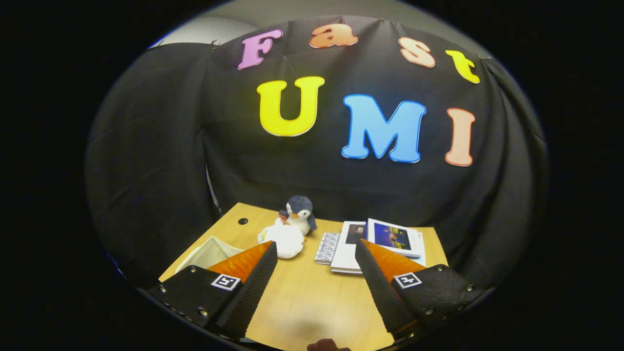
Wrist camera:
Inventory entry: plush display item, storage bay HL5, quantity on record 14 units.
(1) Next, the distance between the surface at column 180, row 158 and the surface at column 421, row 133. Tell me briefly.
Solution: About 1301 mm apart.
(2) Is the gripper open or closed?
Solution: Open
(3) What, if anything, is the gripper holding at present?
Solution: Nothing
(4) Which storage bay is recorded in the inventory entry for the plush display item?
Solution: The recorded storage bay is HL5.
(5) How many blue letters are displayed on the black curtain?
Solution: One blue letter
